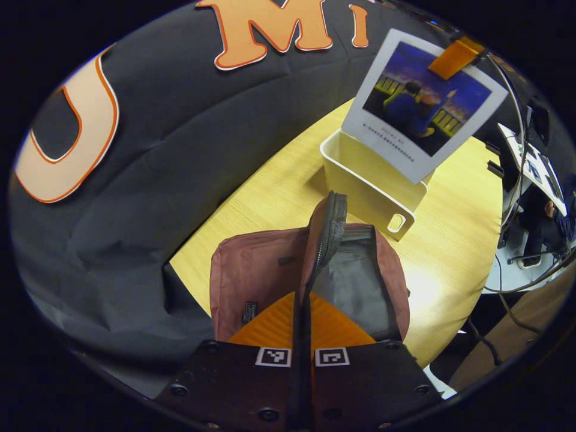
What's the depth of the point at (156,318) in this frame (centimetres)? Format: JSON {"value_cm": 33.6}
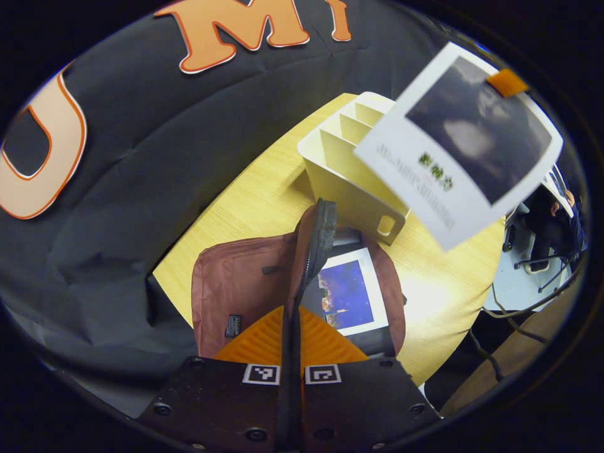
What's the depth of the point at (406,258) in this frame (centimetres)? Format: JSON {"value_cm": 39.9}
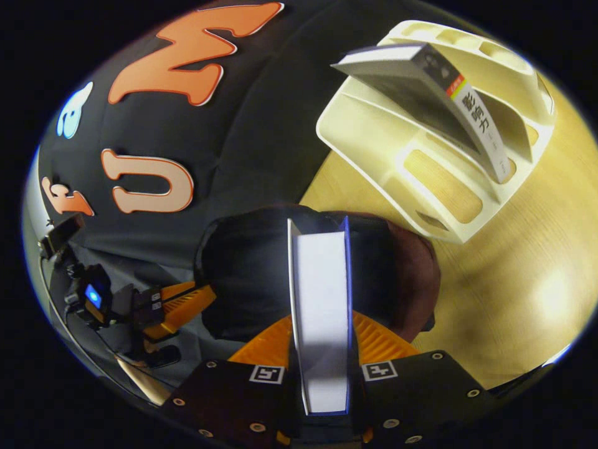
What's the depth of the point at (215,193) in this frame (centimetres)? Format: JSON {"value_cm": 56.3}
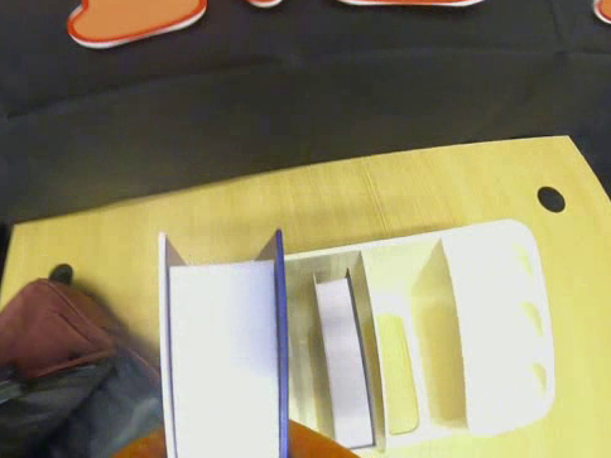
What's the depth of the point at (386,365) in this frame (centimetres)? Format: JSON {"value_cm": 52.5}
